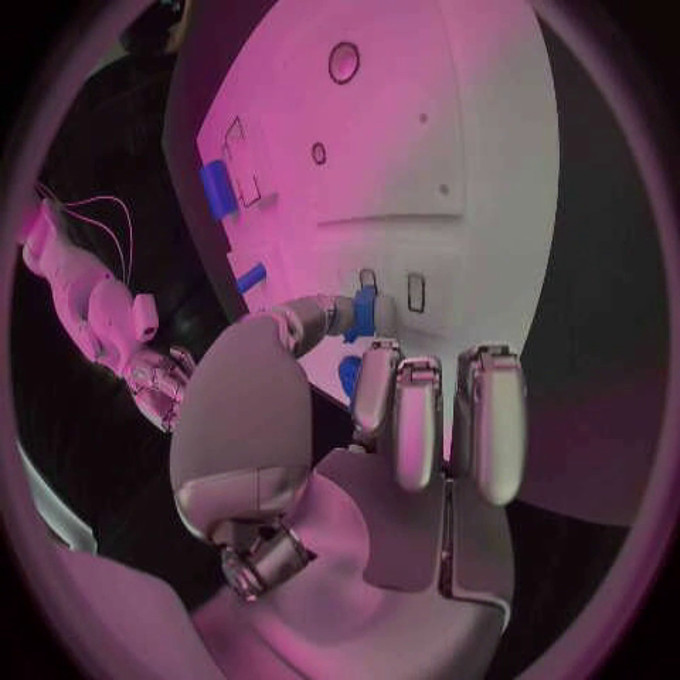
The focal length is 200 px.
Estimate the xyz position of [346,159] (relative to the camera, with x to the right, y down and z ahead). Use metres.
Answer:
(0.003, -0.089, 0.100)

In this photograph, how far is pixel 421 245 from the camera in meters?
0.105

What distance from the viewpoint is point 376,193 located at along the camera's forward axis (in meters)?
0.102

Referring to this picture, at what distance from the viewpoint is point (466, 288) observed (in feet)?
0.327

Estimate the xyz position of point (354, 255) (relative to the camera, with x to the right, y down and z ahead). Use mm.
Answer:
(10, -49, 139)

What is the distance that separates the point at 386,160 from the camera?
88 millimetres

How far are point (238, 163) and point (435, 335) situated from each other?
219 millimetres

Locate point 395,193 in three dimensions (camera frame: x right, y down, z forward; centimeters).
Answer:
(3.1, -6.6, 9.5)

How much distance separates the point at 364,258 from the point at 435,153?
7.5cm

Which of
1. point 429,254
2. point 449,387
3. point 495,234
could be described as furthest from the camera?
point 449,387

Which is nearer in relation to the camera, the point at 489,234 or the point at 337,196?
the point at 489,234

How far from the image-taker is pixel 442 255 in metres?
0.100

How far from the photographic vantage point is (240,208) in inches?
8.18

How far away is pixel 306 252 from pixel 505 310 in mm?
164

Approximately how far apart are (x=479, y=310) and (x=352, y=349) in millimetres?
135

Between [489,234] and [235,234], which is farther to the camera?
[235,234]

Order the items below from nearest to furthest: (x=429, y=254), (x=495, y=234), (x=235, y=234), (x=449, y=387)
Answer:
1. (x=495, y=234)
2. (x=429, y=254)
3. (x=449, y=387)
4. (x=235, y=234)

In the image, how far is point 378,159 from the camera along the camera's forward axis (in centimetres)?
9.0

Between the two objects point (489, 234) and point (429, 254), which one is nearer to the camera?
point (489, 234)

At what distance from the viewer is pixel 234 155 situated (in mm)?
141

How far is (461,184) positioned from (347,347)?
0.552ft

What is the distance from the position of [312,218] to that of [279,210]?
4.5cm

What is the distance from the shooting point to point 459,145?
6.4 cm
